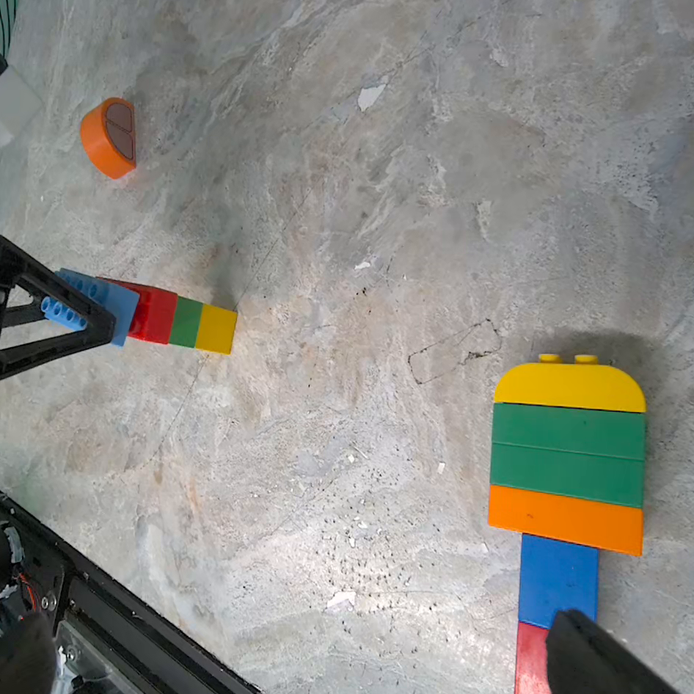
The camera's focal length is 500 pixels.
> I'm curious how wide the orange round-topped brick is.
approx. 0.050 meters
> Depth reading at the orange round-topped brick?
approx. 0.457 meters
